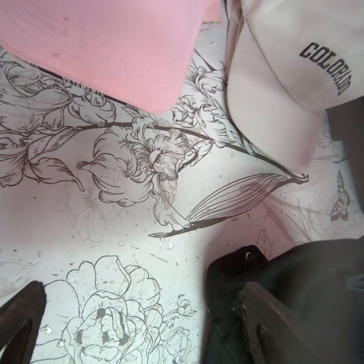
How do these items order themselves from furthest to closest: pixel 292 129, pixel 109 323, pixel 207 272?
pixel 292 129
pixel 207 272
pixel 109 323

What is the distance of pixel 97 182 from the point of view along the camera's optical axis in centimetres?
15.4

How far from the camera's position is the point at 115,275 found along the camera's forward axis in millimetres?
156

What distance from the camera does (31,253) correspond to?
0.123m

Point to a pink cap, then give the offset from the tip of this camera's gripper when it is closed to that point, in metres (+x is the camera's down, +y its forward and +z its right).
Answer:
(99,47), offset (-0.126, 0.022, -0.033)

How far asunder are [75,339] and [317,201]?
1.172ft

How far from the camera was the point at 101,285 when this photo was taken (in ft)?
0.489

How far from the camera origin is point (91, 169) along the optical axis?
0.152 meters

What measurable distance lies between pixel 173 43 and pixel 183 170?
0.102 m

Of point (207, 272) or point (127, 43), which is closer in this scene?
point (127, 43)

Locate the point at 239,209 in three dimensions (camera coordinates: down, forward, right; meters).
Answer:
(0.029, 0.248, 0.062)

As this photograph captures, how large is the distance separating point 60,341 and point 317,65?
1.100 feet

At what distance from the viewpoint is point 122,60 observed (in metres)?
0.125

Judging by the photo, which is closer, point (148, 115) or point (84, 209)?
point (84, 209)

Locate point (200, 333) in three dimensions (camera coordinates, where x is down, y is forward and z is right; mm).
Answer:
(132, 199, 15)

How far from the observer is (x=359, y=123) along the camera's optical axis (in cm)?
38.1

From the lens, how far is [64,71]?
107mm

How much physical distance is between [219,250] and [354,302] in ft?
0.337
